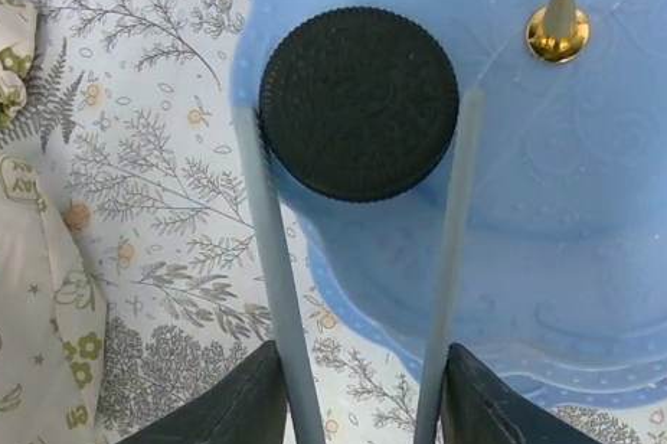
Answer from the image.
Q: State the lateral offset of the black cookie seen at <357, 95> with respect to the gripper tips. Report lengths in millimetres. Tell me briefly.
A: Looks like 1 mm to the left.
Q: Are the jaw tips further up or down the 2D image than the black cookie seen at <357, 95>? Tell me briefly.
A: In the 2D image, the jaw tips appear further down.
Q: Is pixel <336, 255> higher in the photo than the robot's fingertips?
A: Yes.
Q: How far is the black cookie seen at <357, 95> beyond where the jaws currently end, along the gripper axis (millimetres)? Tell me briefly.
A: About 29 mm along the axis.
